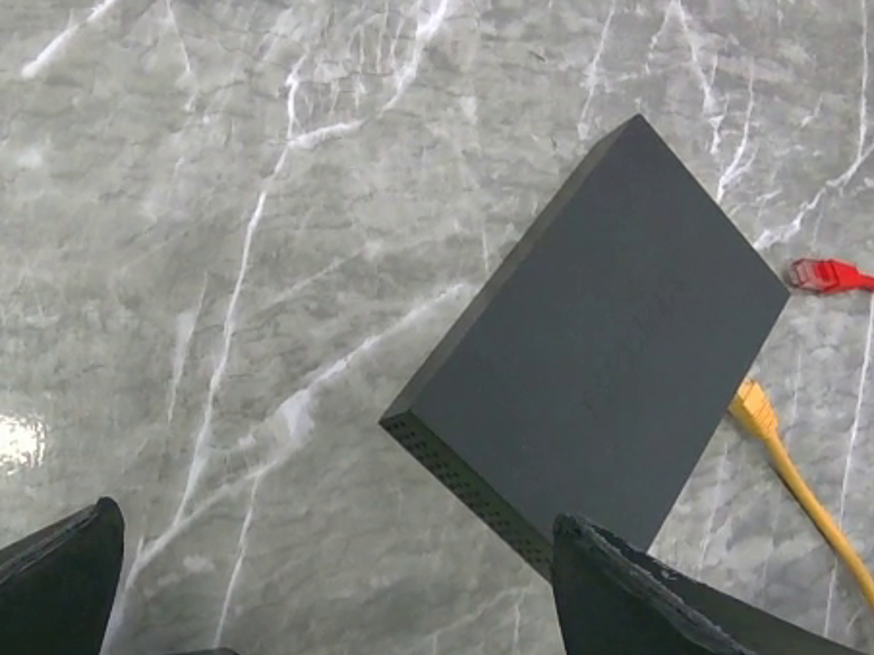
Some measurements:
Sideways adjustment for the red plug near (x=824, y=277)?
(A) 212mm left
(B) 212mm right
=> (B) 212mm right
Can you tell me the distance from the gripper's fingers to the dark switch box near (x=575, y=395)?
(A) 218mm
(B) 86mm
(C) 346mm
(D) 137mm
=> (D) 137mm
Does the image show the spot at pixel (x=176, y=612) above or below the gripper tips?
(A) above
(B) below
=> (B) below
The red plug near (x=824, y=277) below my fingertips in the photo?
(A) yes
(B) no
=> (B) no
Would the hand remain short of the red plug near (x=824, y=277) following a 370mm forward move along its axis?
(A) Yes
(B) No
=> (B) No
